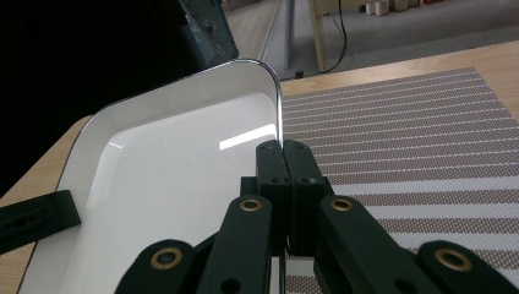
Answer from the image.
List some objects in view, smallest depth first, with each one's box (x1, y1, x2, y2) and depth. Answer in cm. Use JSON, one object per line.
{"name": "white tray", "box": [20, 60, 282, 294], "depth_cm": 17.3}
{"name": "striped placemat", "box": [283, 67, 519, 293], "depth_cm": 22.7}

